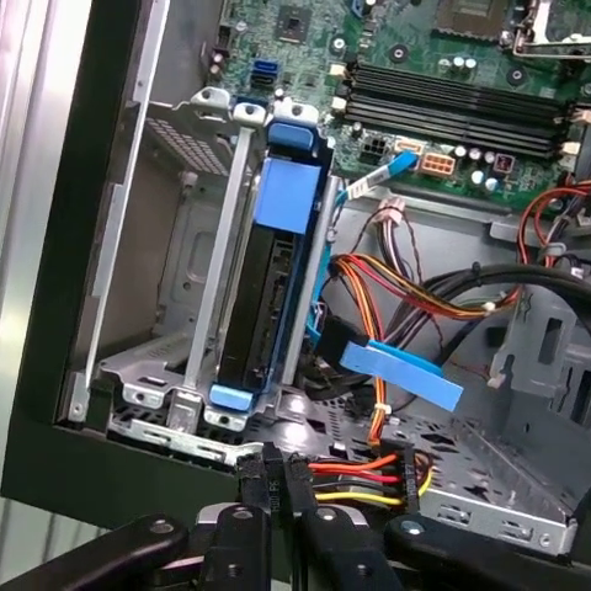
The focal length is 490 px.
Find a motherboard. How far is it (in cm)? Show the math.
Location: (422, 76)
Opposite edges: (213, 48), (590, 116)
Apparent size = √((590 − 213)² + (116 − 48)²) = 383 px
True size ≈ 23.4 cm
Distance = focal length × true size ÷ apparent size = 490 × 23.4 ÷ 383 = 29.9 cm
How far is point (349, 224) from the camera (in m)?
0.337
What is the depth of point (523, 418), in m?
0.300
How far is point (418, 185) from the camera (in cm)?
32.1
